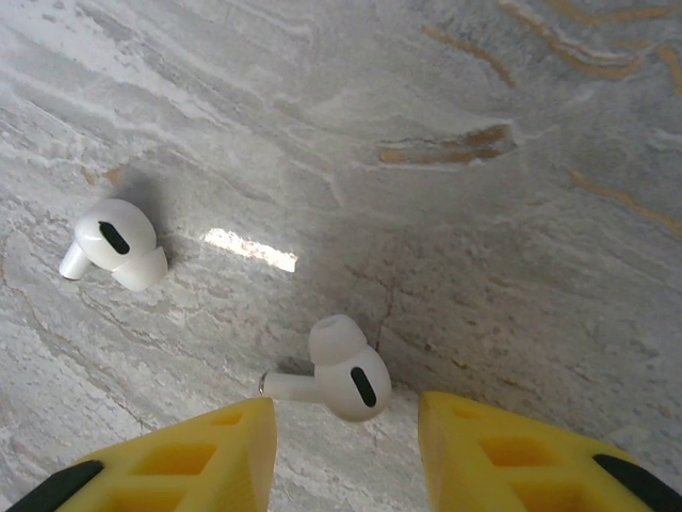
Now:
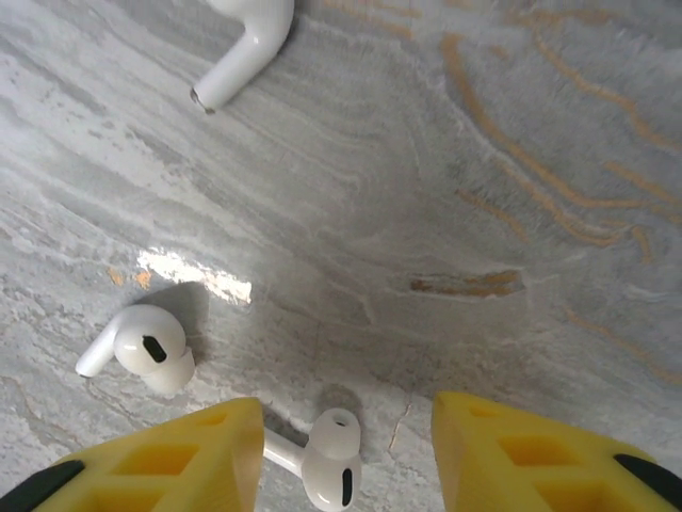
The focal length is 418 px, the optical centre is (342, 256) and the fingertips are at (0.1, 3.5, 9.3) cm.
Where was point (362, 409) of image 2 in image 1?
[341, 311]
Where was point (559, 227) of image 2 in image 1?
[557, 59]
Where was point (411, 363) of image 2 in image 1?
[389, 252]
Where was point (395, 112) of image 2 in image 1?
out of view
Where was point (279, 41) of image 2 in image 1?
out of view
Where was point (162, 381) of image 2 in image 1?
[133, 277]
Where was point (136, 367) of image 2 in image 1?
[104, 261]
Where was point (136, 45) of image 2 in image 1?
out of view
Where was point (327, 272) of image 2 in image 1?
[288, 149]
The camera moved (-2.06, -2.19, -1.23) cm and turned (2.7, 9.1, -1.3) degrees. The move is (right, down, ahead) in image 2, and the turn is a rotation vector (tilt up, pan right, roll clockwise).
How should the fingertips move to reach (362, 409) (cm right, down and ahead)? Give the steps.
Match in image 1: (341, 311)
Lens distortion: small
With the camera's turn undone = (341, 311) rotated by (-2.7, -9.1, 1.3) degrees = (272, 331)
Disparity in x = 272 - 362 = -90 px
Pixels from centre = 272 - 342 = -70 px
Depth = (focal length * move right - pixels from centre * move ahead) / disparity = (418 * (-2.06) - (-70) * (-1.23)) / (-90) = (-861.08 - 86.1) / (-90) = -947.18 / (-90) = 10.5 cm
Right of the camera = (x - centre x) * depth / focal length = (362 - 342) * 10.5 / 418 = 0.5 cm
Down from the camera = (y - centre y) * depth / focal length = (409 - 256) * 10.5 / 418 = 3.8 cm
From the fingertips = (right, down, depth) - fingertips = (0.5, 3.8, 10.5) - (0.1, 3.5, 9.3) = (0.4, 0.3, 1.2) cm
Between the fingers? maybe
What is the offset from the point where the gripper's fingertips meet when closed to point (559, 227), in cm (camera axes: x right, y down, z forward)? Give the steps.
Match in image 1: (557, 59)
Lens distortion: small
With the camera's turn undone = (557, 59) rotated by (-2.7, -9.1, 1.3) degrees = (479, 98)
Disparity in y = 98 - 227 = -129 px
Pixels from centre = 98 - 256 = -158 px
Depth = (focal length * move down - pixels from centre * move ahead) / disparity = (418 * (-2.19) - (-158) * (-1.23)) / (-129) = (-915.42 - 194.34) / (-129) = -1109.76 / (-129) = 8.6 cm
Right of the camera = (x - centre x) * depth / focal length = (559 - 342) * 8.6 / 418 = 4.5 cm
Down from the camera = (y - centre y) * depth / focal length = (227 - 256) * 8.6 / 418 = -0.6 cm
From the fingertips = (right, down, depth) - fingertips = (4.5, -0.6, 8.6) - (0.1, 3.5, 9.3) = (4.4, -4.1, -0.7) cm
Between the fingers? no
